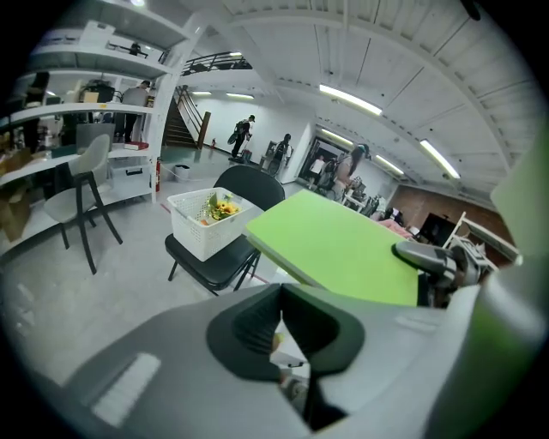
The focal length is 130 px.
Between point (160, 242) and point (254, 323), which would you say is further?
point (160, 242)

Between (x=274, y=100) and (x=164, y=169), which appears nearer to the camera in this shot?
(x=164, y=169)

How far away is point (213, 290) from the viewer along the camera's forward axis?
47.3cm

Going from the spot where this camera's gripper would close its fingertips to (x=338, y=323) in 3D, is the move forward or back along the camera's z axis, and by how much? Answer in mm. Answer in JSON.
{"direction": "back", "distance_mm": 54}

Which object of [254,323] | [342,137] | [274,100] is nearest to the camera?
[254,323]

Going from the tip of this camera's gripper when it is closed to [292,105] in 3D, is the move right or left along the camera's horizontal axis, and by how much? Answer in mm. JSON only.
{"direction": "right", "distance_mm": 442}

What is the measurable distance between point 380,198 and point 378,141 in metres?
2.156

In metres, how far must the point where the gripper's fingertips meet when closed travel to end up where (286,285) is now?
0.013

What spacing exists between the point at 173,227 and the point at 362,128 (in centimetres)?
502.8

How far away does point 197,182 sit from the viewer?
2.153m

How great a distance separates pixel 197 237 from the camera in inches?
17.37

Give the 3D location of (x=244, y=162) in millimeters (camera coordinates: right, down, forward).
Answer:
(-1171, -1943, 4116)

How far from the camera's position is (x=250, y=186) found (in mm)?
711

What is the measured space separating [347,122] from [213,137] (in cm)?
510.1

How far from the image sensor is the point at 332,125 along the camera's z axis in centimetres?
399.7

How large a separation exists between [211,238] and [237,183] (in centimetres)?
37.9

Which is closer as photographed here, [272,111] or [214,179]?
[214,179]

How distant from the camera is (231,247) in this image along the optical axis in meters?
0.649

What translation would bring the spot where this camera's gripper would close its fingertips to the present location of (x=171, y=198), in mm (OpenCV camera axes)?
(-458, -140, 333)

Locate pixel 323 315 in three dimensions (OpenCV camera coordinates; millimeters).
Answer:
(26, 56, 63)

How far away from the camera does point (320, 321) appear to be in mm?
65

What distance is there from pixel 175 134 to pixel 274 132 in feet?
10.680

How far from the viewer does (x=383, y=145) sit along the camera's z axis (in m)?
3.331

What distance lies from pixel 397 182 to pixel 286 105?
561.8 centimetres

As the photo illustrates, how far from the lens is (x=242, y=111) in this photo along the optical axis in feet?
12.635

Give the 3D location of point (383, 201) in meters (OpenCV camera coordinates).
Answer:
(2.877, -0.506, 2.979)

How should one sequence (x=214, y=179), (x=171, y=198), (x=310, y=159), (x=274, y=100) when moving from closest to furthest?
(x=171, y=198)
(x=214, y=179)
(x=274, y=100)
(x=310, y=159)
